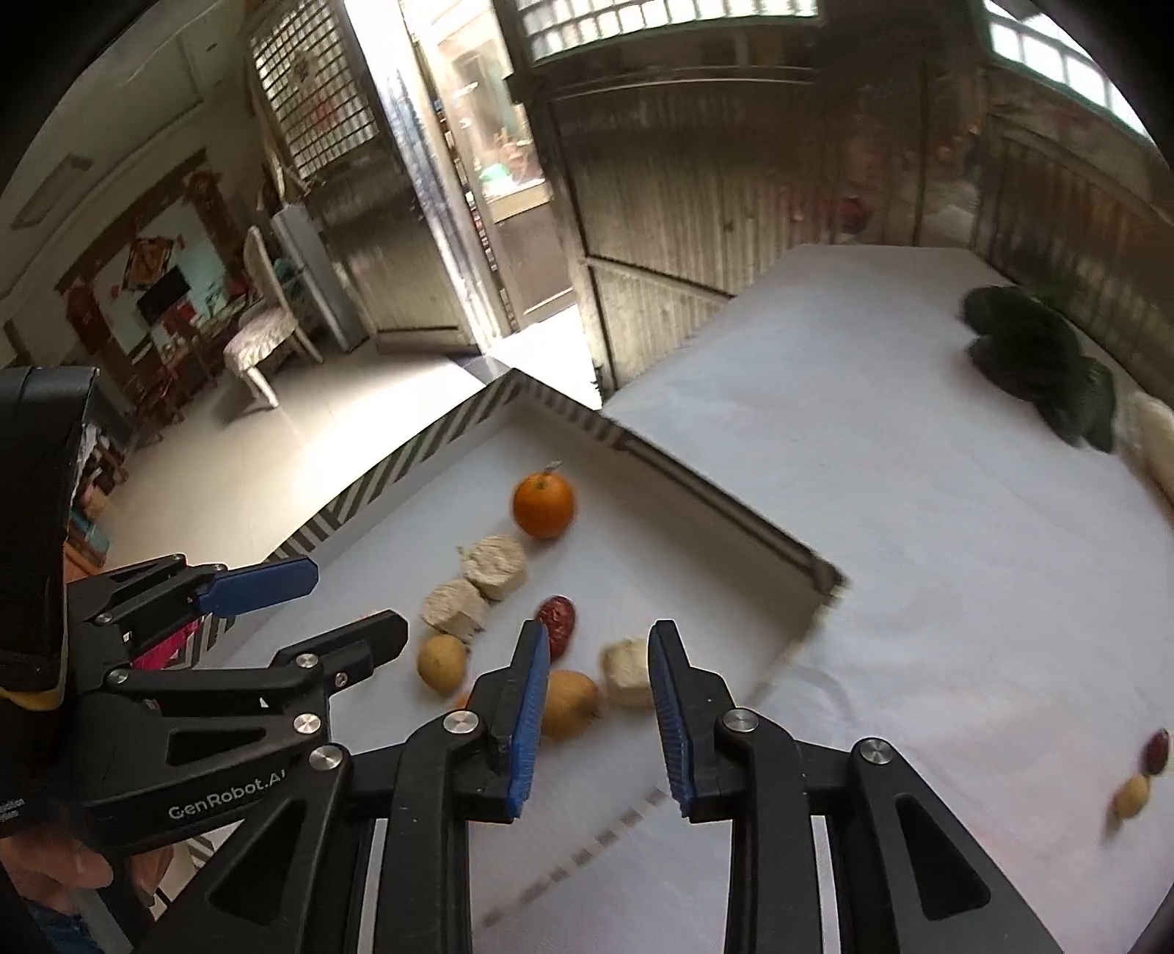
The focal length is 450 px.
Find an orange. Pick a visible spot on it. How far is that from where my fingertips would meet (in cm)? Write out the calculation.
Where the fingertips would meet: pixel (595, 644), depth ~ 12.9 cm
Orange: pixel (543, 503), depth ~ 21.0 cm
Forward = object depth - fingertip depth = 21.0 - 12.9 = 8.1 cm
Right of the fingertips ~ -2.4 cm
Down from the fingertips ~ -4.4 cm
Total distance = sqrt(forward**2 + right**2 + down**2) = sqrt(8.1**2 + (-2.4)**2 + (-4.4)**2) = 9.5 cm
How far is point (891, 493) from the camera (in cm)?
20.4
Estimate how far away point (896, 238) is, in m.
0.39
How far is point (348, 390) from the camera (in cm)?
197.7
